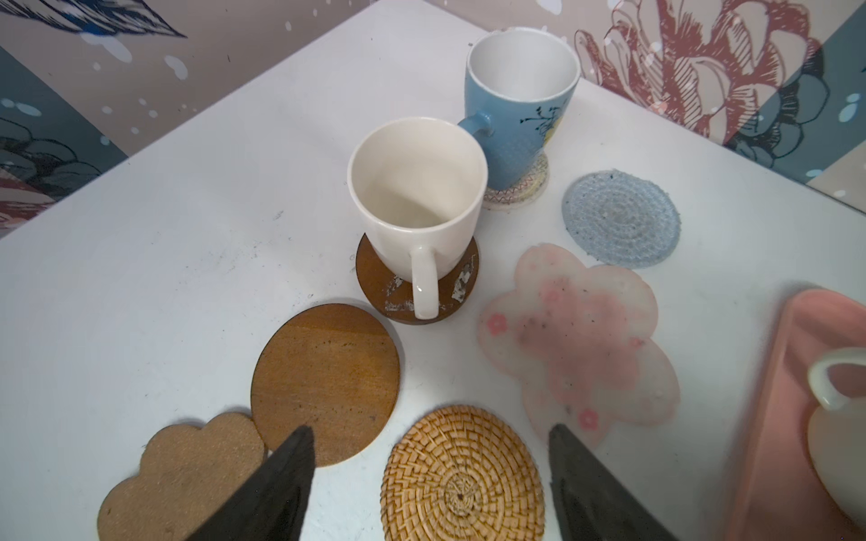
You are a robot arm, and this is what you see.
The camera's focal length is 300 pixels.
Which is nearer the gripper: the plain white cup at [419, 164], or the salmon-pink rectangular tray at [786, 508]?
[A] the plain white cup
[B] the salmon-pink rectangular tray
A
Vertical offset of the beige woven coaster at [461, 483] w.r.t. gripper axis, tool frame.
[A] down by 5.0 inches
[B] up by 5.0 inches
A
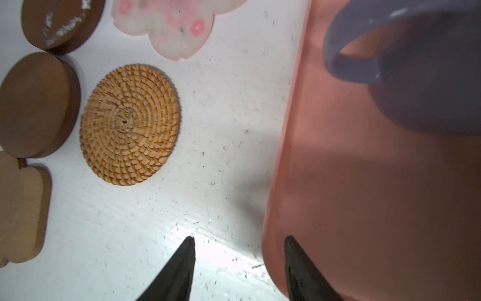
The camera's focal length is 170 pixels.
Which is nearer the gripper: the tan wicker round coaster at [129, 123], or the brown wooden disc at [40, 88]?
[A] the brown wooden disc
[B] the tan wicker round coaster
B
